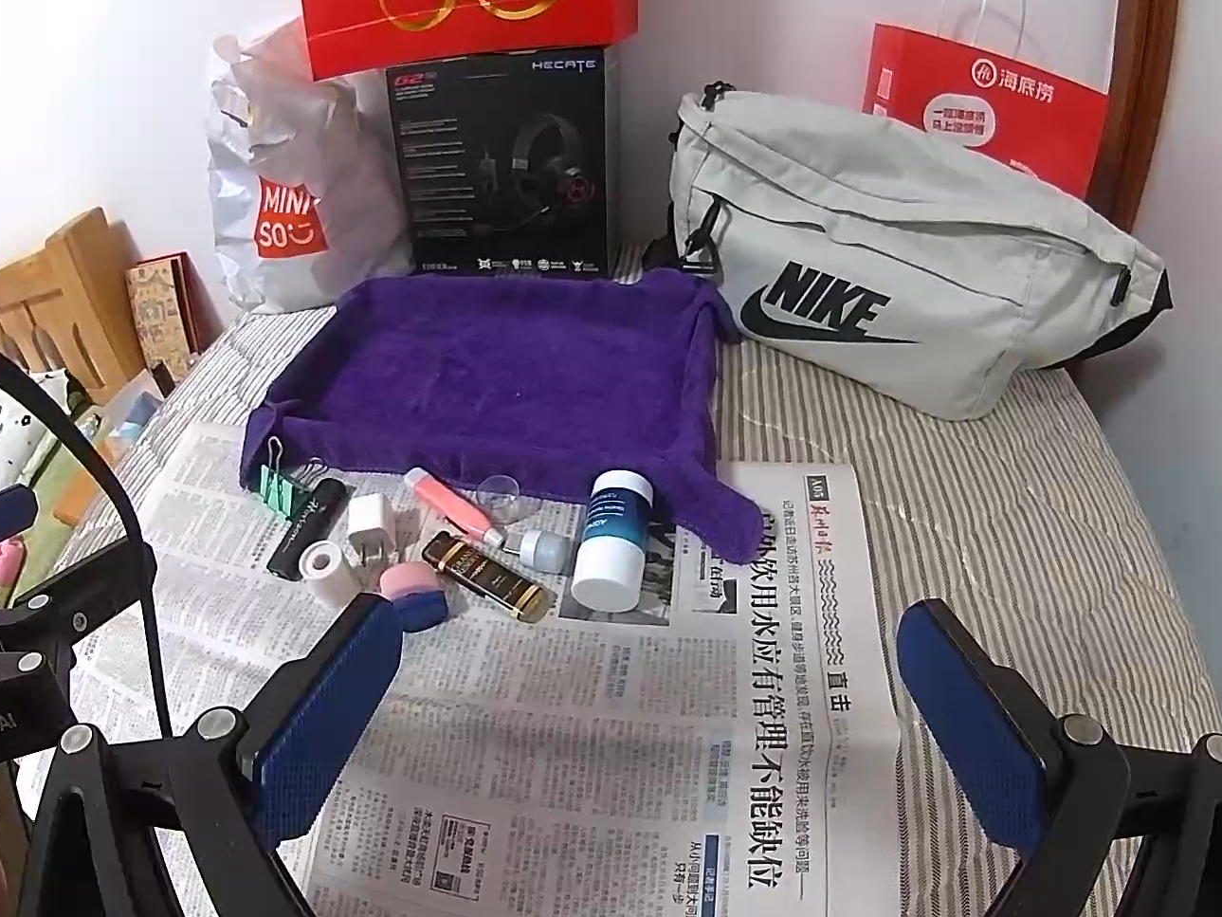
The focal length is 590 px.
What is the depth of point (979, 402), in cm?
40.7
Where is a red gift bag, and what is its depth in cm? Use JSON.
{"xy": [1009, 110], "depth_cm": 39.6}
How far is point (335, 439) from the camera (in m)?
0.362
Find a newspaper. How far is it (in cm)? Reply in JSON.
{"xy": [640, 813], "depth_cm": 22.4}
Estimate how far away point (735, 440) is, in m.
0.405
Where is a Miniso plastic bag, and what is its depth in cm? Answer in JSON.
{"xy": [308, 217], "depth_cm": 44.9}
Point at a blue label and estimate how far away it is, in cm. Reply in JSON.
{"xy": [619, 513], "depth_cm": 31.5}
